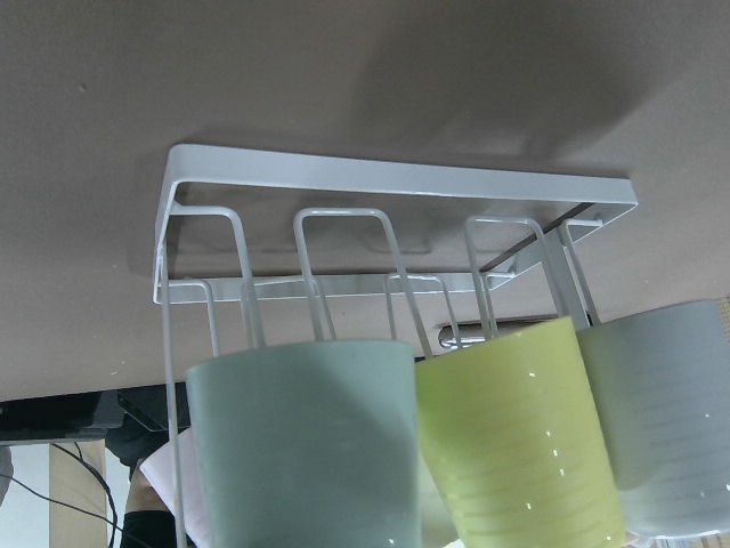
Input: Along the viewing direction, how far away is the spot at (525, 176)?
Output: 24.0 centimetres
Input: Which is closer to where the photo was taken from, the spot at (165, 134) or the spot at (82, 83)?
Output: the spot at (82, 83)
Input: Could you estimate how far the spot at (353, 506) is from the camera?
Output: 14.0 centimetres
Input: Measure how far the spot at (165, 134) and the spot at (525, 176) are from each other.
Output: 15.3 centimetres
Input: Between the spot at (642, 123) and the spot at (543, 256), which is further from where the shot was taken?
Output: the spot at (543, 256)
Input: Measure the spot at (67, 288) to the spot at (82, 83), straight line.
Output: 16.6 centimetres
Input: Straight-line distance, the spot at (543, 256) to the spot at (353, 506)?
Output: 22.4 centimetres
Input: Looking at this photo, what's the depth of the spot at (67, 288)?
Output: 27.9 centimetres
